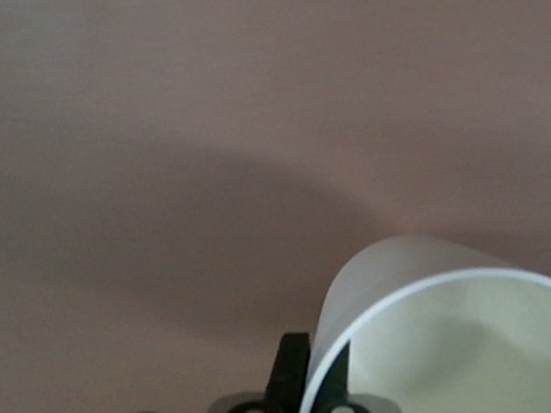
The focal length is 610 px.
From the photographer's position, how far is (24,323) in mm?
269

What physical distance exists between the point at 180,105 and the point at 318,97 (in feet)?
0.180

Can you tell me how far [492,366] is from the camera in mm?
192

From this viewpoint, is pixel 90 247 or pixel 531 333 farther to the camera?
pixel 90 247

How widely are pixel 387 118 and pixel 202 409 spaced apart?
0.472 feet

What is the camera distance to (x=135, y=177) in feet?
0.829

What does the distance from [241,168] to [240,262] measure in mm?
39

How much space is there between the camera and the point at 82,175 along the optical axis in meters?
0.255

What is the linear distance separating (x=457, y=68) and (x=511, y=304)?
95mm

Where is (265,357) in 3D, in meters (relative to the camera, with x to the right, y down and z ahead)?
(-0.003, 0.062, 0.259)

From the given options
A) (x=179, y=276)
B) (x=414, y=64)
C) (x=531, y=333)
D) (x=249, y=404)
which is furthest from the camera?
(x=179, y=276)

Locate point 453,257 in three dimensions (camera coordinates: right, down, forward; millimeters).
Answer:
(51, 15, 171)

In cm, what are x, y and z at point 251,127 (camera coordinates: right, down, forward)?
(-0.9, -3.2, 24.3)

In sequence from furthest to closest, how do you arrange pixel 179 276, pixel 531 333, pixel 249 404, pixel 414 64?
pixel 179 276, pixel 414 64, pixel 531 333, pixel 249 404

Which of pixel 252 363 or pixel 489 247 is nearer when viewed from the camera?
pixel 489 247

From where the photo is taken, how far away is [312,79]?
0.237 m

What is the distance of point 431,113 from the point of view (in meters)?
0.233

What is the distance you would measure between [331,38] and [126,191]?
0.338 ft

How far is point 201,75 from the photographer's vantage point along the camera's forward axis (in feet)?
0.794

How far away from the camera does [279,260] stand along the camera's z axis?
251 mm

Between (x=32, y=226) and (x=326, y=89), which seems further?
(x=32, y=226)

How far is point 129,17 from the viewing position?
0.242 meters

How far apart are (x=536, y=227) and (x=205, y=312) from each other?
0.139 metres
